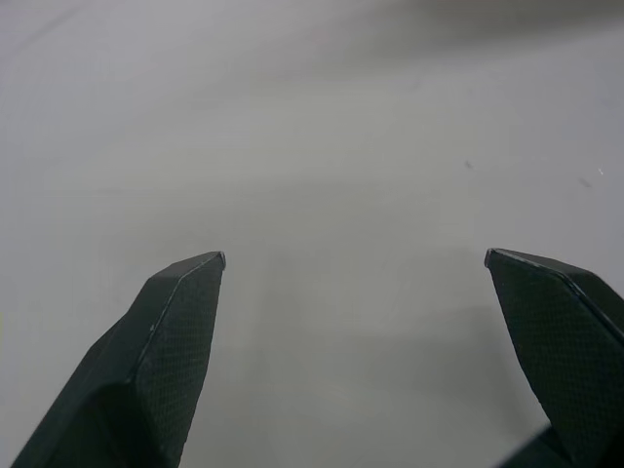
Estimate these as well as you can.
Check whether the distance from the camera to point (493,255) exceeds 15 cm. No.
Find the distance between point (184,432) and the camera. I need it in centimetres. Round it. Around 7 cm.
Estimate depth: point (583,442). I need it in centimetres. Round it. Around 7 cm.
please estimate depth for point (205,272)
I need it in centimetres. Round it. Around 9 cm.
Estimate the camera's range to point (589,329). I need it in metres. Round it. Around 0.06 m.
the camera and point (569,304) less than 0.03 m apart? No.
